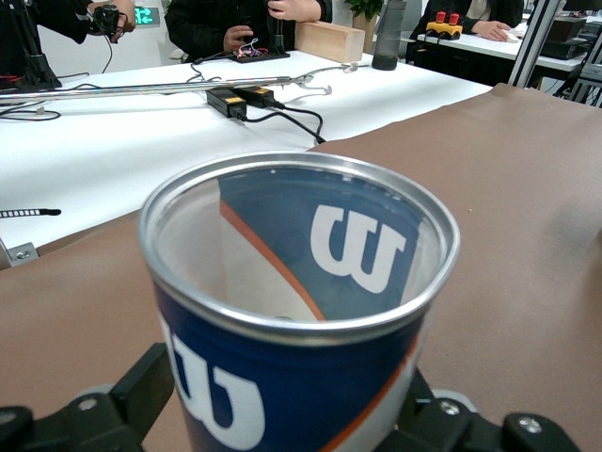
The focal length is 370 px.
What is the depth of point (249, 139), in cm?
65.0
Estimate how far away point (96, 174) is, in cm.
52.0
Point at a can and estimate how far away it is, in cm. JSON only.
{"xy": [291, 376], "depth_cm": 8.5}
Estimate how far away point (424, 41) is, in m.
1.801
